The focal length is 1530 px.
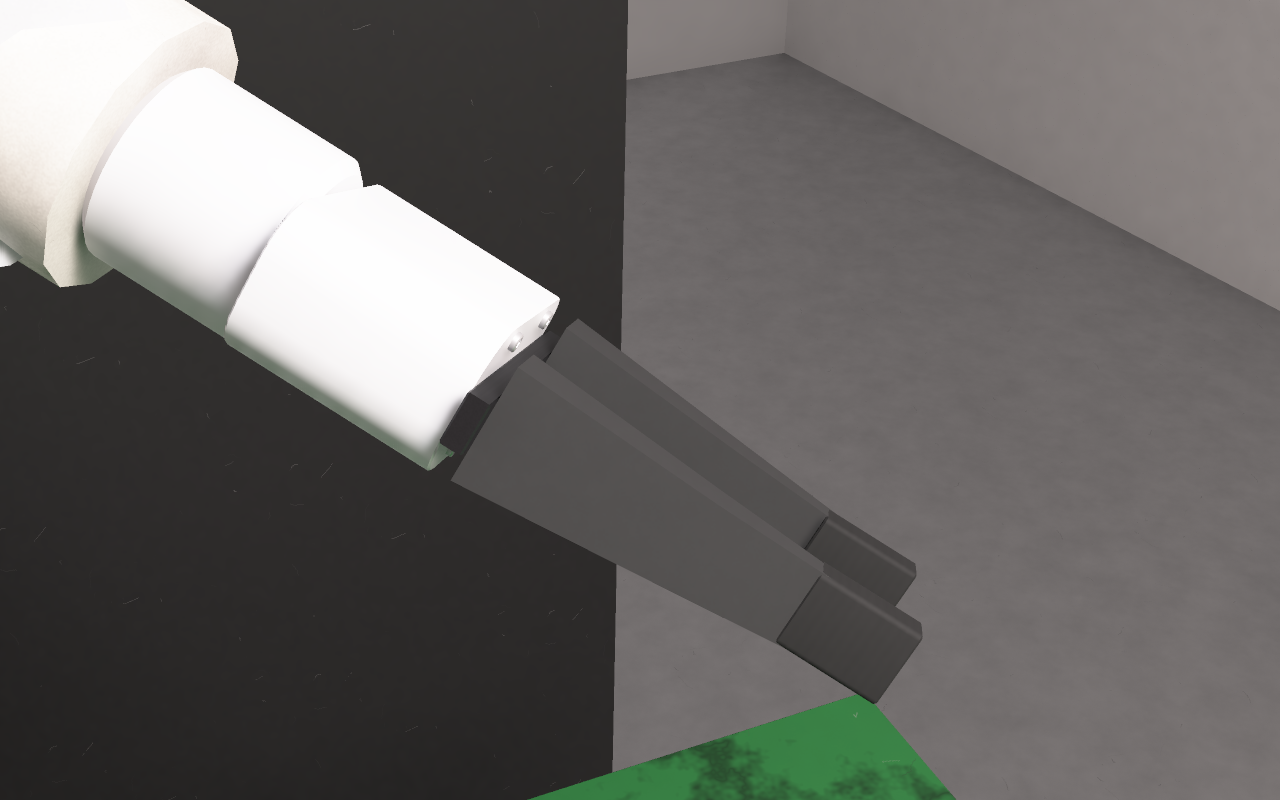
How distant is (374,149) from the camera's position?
35.55 inches

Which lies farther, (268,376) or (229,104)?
(268,376)

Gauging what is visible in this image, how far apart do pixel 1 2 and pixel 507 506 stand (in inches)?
6.18

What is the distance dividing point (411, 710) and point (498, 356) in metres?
0.83

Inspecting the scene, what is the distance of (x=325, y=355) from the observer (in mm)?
340

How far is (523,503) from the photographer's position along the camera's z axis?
13.55 inches

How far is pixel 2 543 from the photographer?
924 mm

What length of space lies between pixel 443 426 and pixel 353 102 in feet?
1.92

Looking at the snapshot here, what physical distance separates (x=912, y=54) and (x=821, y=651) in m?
3.30

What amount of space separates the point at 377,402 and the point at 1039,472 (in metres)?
2.07

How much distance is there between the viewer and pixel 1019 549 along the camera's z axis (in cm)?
213.1

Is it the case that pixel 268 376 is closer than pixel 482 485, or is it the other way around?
pixel 482 485

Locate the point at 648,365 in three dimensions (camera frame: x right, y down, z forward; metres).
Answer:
(0.014, -0.057, 2.543)

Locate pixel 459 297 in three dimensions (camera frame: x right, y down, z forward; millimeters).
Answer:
(-41, -23, 344)

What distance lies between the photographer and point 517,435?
340 mm

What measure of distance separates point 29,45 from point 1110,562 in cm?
196.0

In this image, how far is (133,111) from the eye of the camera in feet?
1.16

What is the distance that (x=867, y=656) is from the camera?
34.7 centimetres

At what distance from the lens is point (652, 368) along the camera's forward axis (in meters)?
2.54

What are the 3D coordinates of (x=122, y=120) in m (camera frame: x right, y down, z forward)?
(-0.119, -0.064, 0.352)
